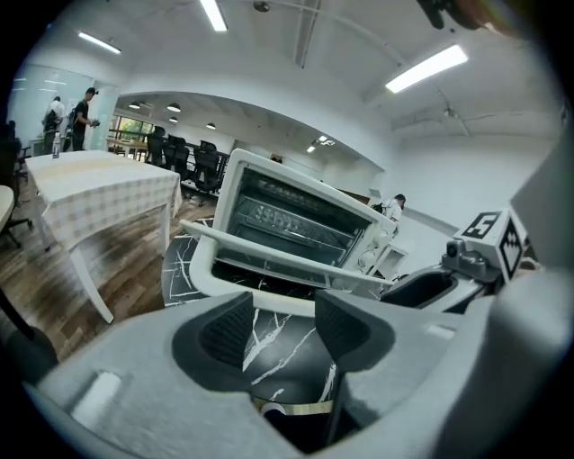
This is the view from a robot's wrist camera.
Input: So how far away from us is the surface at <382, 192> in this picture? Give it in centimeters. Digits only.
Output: 278.6
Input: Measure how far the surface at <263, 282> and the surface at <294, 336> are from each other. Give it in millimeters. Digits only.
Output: 150
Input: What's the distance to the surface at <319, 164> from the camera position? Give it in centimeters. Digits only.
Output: 442.5
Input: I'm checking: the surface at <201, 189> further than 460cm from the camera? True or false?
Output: False.
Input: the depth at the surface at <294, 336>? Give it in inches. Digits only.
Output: 9.2
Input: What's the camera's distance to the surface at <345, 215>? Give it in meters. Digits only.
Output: 0.347
